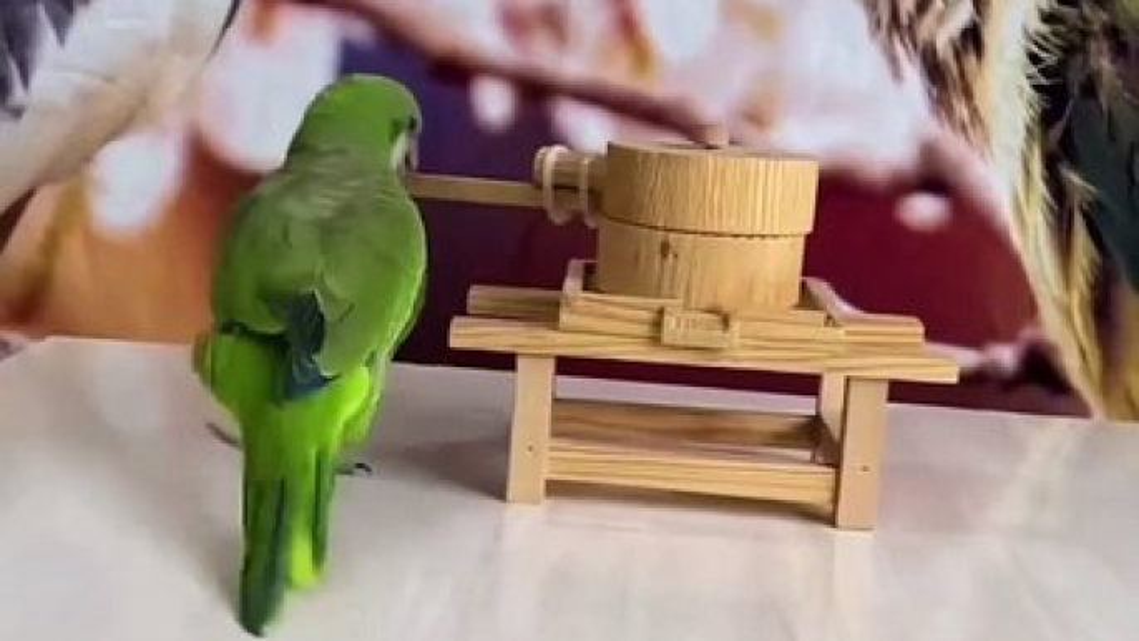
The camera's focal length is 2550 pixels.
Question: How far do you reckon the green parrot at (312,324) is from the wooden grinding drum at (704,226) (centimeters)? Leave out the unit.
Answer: 22.1

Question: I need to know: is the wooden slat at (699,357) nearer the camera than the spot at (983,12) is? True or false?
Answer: true

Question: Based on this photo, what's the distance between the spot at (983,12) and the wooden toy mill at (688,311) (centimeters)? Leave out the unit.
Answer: 41.5

